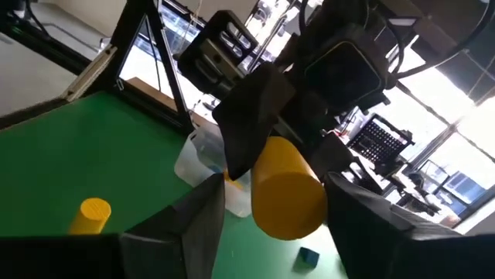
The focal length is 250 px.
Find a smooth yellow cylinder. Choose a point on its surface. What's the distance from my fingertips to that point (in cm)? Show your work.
Where the fingertips would meet: at (276, 184), depth: about 10.9 cm
Smooth yellow cylinder: at (288, 191), depth: about 9.7 cm
Forward = object depth - fingertip depth = 9.7 - 10.9 = -1.2 cm
Right of the fingertips: about 0.3 cm
Down from the fingertips: about 0.0 cm
Distance = sqrt(forward^2 + right^2 + down^2) = sqrt((-1.2)^2 + 0.3^2 + 0.0^2) = 1.2 cm
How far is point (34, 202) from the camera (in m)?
0.295
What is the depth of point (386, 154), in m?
2.427
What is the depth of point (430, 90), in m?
3.390
